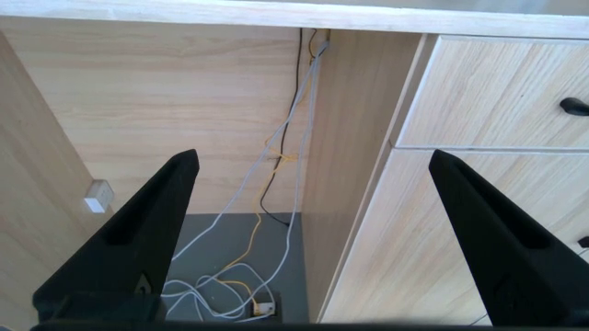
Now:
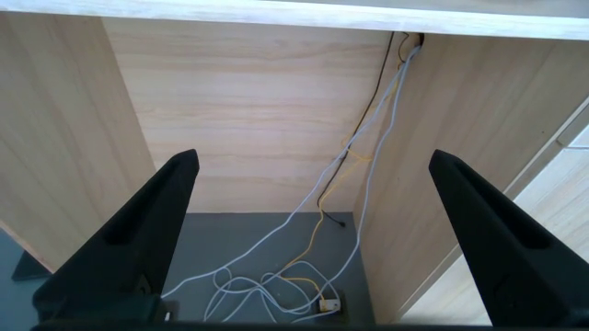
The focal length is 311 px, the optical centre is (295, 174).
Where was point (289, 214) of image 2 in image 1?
[235, 215]
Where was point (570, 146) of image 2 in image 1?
[396, 146]
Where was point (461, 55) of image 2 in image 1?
[346, 50]
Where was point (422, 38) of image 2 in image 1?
[329, 33]
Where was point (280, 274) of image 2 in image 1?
[216, 277]
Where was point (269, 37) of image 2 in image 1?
[173, 33]
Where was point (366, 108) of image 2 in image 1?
[291, 107]
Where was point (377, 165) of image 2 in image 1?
[310, 165]
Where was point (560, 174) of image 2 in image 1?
[404, 176]
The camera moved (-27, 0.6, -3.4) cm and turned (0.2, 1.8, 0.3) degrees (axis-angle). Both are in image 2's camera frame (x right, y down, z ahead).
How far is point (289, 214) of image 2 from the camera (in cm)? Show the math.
In image 1: (235, 215)
Lens distortion: small
Corrected for the turn = (235, 215) rotated by (-0.2, -1.8, -0.3) degrees = (225, 217)
Disparity in x = 225 - 289 = -64 px
Pixels from centre = 225 - 295 = -70 px
Depth = (focal length * move right - pixels from centre * move ahead) / disparity = (311 * (-27) - (-70) * (-3.4)) / (-64) = (-8397 - 238) / (-64) = -8635 / (-64) = 134.9 cm
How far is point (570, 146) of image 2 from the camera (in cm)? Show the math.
In image 1: (396, 146)
Lens distortion: small
Corrected for the turn = (396, 146) rotated by (-0.2, -1.8, -0.3) degrees = (385, 147)
Disparity in x = 385 - 570 = -185 px
Pixels from centre = 385 - 295 = 90 px
Depth = (focal length * move right - pixels from centre * move ahead) / disparity = (311 * (-27) - 90 * (-3.4)) / (-185) = (-8397 - (-306)) / (-185) = -8091 / (-185) = 43.7 cm
